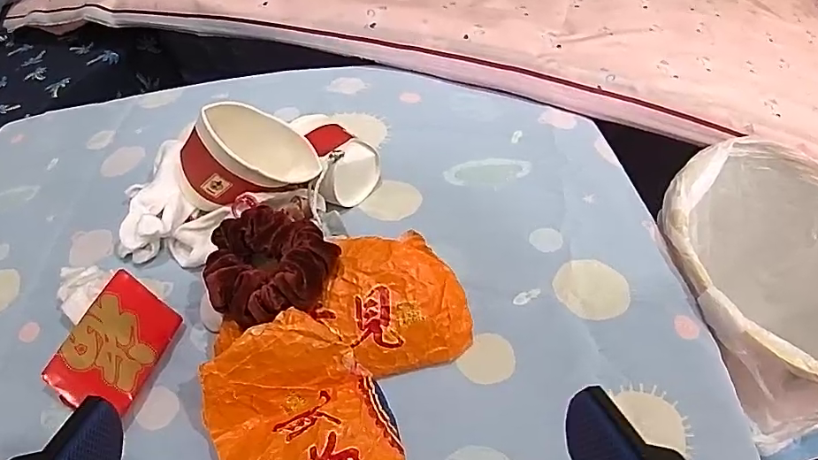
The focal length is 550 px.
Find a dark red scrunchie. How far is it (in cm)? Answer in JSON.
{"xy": [268, 263], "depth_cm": 30.4}
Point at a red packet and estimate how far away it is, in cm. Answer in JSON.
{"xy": [113, 347], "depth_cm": 30.0}
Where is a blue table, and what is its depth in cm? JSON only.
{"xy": [516, 210], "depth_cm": 38.9}
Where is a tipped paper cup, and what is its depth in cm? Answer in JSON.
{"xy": [347, 170], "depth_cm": 39.1}
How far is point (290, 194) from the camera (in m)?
0.360
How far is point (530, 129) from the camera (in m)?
0.457
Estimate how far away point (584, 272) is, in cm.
34.0
